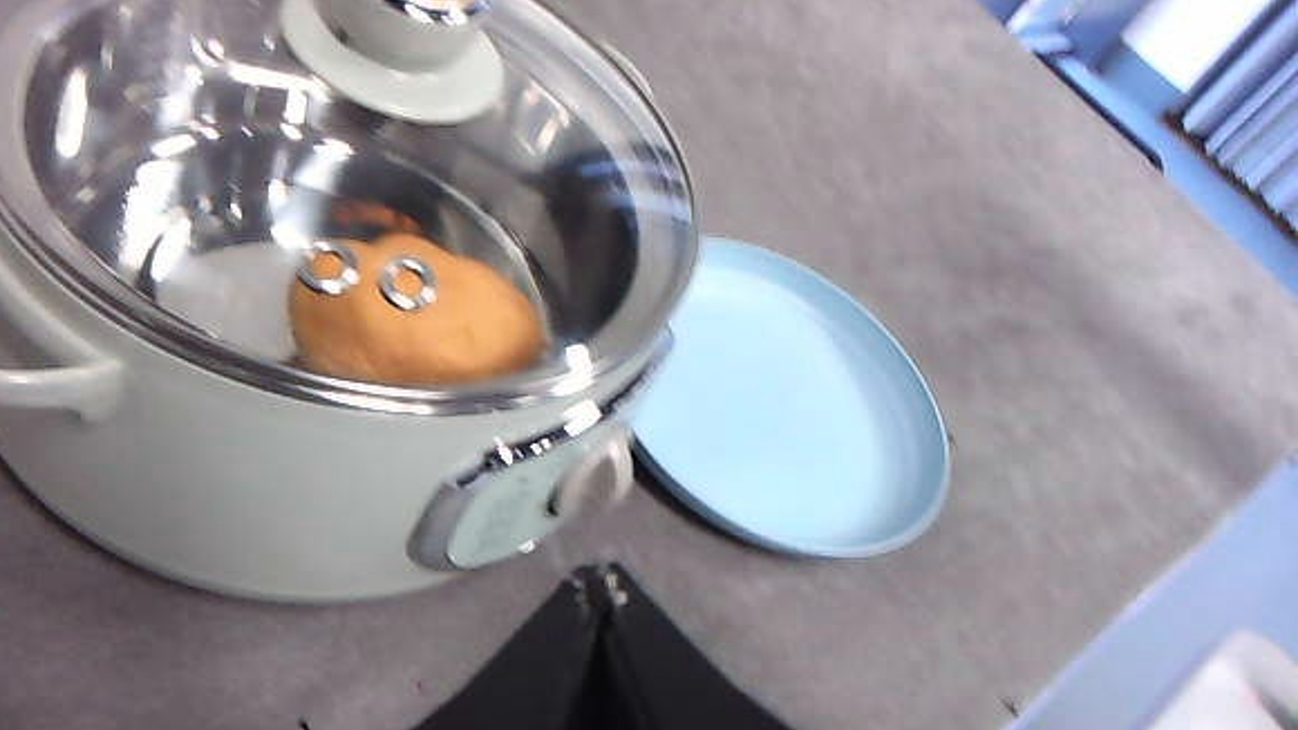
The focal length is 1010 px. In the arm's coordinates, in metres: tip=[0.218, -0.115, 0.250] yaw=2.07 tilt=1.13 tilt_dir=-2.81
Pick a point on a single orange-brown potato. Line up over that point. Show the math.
Single orange-brown potato: at (415, 316)
Spot straight below the gripper: below the image
Offset right in the image ≈ -0.019 m
Offset up in the image ≈ 0.181 m
Image right, in the arm's axes = (cos(yaw), sin(yaw)) = (cos(2.07), sin(2.07)) = (-0.479, 0.878)
Image up, in the arm's axes = (-sin(yaw), cos(yaw)) = (-0.878, -0.479)
Move = offset right × image right + offset up × image up = -0.019 × (-0.479, 0.878) + 0.181 × (-0.878, -0.479) = (-0.150, -0.103) m
Goal = tip + move = (0.218, -0.115) + (-0.150, -0.103) = (0.068, -0.218) m
Distance to move = √((-0.150)² + (-0.103)²) = 0.182 m
Already lined up (within 0.02 m)? 0.182 ≥ 0.02, so no
